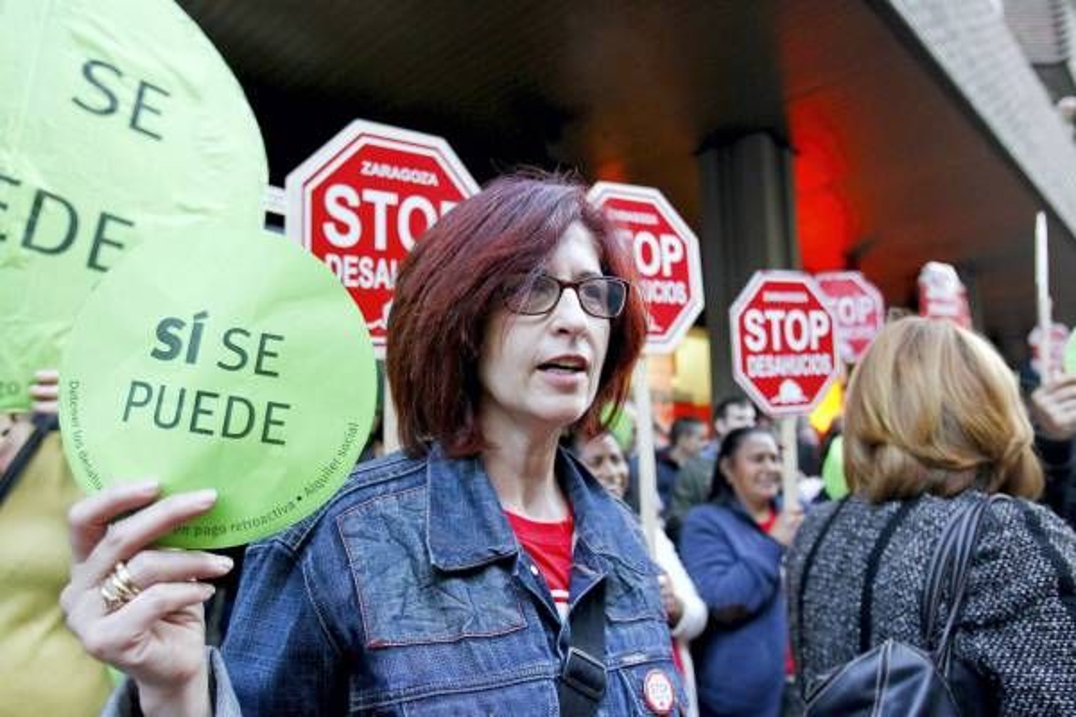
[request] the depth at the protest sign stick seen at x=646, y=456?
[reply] 212 cm
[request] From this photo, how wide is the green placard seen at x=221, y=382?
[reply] 24 cm
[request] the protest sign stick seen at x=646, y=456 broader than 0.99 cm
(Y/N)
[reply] Y
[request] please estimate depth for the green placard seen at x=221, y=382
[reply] 96 cm
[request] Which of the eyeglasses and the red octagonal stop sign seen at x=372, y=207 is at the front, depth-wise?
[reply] the eyeglasses
